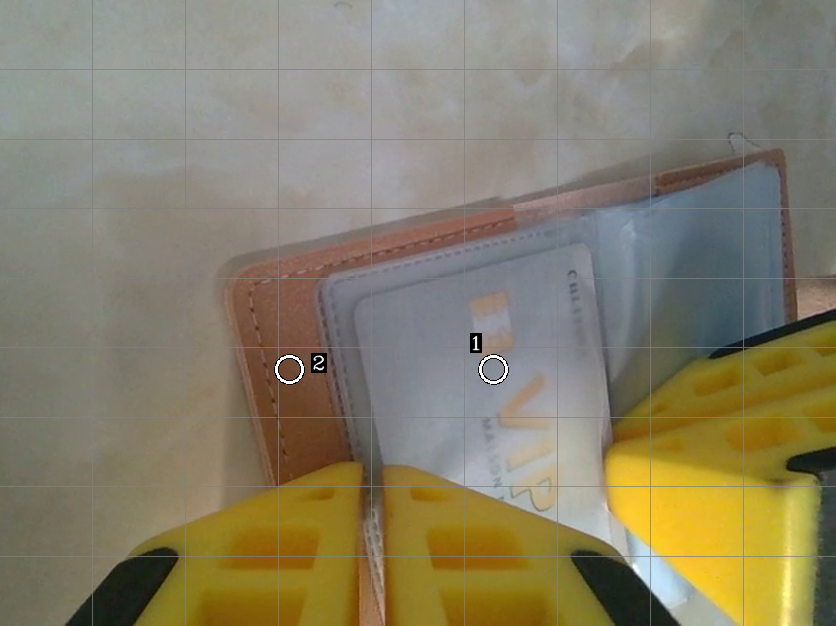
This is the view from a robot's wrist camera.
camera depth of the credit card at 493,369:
10.5 centimetres.
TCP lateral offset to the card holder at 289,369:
Left by 1.3 centimetres.
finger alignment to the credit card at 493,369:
Right by 2.2 centimetres, then up by 1.2 centimetres.
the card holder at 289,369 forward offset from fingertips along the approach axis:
0.5 centimetres.
